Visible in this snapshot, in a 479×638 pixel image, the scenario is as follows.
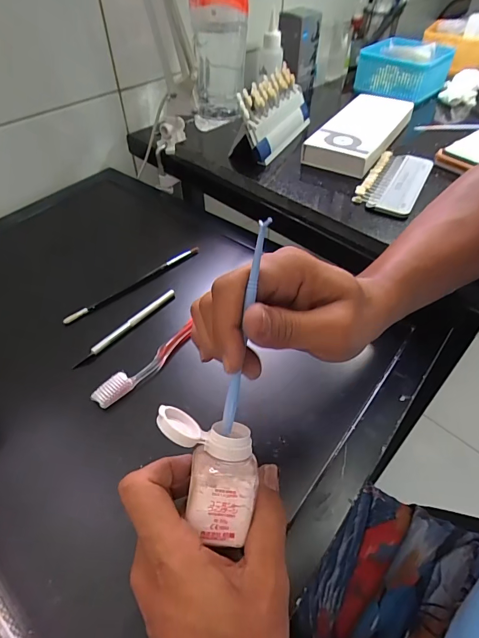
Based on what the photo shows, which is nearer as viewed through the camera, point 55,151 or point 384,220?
point 384,220

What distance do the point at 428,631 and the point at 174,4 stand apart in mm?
697

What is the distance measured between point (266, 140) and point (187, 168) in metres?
0.125

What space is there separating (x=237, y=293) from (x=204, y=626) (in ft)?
0.565

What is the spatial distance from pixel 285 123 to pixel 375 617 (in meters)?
0.603

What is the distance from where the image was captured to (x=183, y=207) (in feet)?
1.939

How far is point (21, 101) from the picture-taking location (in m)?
0.799

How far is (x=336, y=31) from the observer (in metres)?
0.744

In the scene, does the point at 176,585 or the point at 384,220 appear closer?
the point at 176,585

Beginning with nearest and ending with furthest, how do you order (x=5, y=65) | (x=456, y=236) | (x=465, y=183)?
(x=456, y=236) < (x=465, y=183) < (x=5, y=65)

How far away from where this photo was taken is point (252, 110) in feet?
1.634

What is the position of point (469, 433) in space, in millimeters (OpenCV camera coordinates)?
(759, 379, 1268)

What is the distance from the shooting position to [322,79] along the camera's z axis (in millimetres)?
755

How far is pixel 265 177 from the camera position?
1.644 ft

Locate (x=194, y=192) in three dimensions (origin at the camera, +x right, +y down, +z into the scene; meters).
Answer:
(-0.068, -0.189, 0.575)

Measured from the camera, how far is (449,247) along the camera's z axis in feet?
1.006

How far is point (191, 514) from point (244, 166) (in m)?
0.449

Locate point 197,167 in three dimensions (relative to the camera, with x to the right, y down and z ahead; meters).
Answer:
(-0.060, -0.219, 0.555)

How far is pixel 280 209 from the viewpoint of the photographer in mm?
486

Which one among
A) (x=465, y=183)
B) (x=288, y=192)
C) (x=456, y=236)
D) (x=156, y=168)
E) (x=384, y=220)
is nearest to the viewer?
(x=456, y=236)

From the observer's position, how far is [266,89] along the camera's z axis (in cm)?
51.6

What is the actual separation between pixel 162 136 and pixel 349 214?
315 mm

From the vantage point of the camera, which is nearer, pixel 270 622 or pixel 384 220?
pixel 270 622
